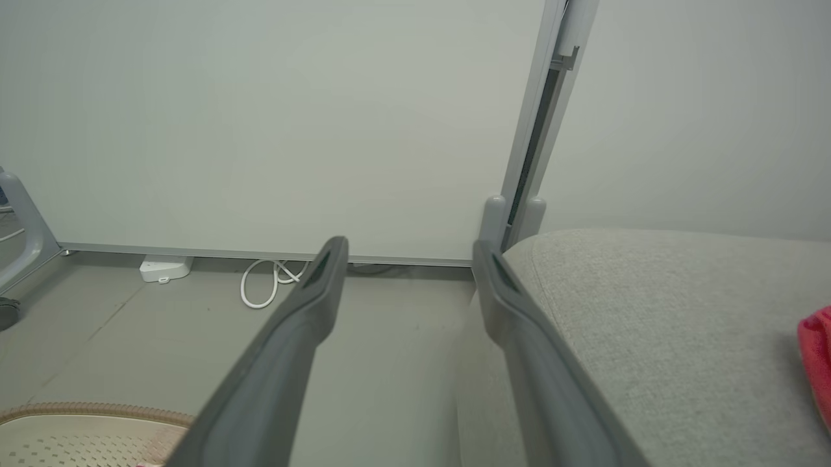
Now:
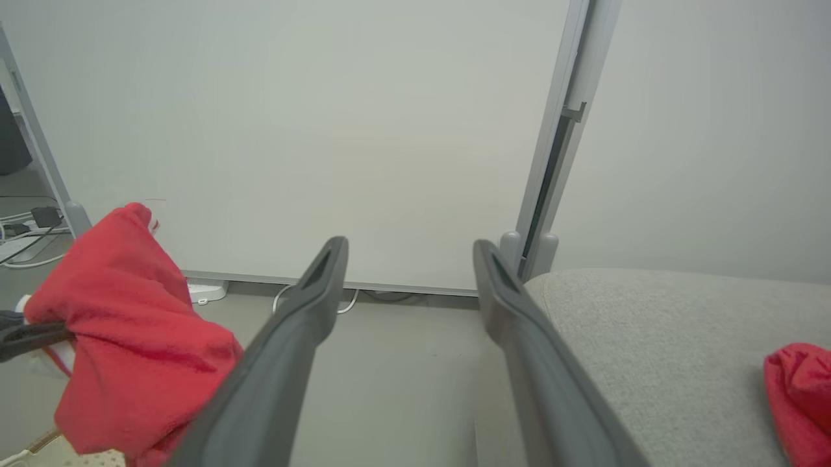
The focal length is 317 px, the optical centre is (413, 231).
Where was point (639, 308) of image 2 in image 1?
[643, 269]
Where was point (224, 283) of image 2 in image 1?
[188, 259]
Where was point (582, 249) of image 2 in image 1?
[571, 213]
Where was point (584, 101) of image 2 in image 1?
[577, 45]
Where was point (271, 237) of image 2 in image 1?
[234, 208]
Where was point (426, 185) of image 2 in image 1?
[403, 145]
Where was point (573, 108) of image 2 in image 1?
[565, 54]
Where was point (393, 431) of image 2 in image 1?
[372, 410]
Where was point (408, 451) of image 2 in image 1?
[388, 430]
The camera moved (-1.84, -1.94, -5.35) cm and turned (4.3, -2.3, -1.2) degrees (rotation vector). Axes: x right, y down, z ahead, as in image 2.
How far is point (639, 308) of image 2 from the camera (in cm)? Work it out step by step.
In image 1: (643, 269)
Lens distortion: small
Corrected for the turn = (643, 269) rotated by (-4.3, 2.3, 1.2) degrees = (665, 300)
Parallax in x = 665 − 639 = 26 px
Pixels from centre = 665 − 413 = 252 px
Depth = (focal length × move right − pixels from centre × move ahead) ÷ parallax = (317 × (-1.84) − 252 × (-5.35)) ÷ 26 = (-583.28 − (-1348.2)) ÷ 26 = 764.92 ÷ 26 = 29.4 cm
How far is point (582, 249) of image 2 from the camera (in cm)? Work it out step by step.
In image 1: (571, 213)
Lens distortion: small
Corrected for the turn = (571, 213) rotated by (-4.3, 2.3, 1.2) degrees = (587, 240)
Parallax in y = 240 − 249 = -9 px, too small to triangulate
Depth by eye ≈ 68.1 cm
